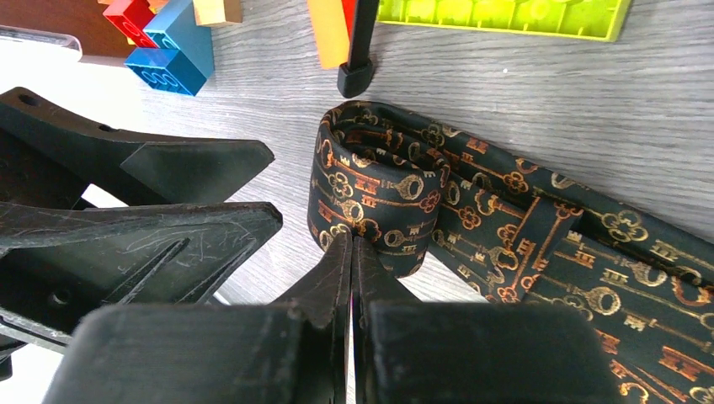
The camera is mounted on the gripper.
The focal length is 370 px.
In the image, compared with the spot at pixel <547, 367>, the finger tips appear higher.
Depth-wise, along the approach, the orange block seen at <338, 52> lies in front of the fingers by 8.5 centimetres.
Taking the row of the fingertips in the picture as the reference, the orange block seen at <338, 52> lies above it.
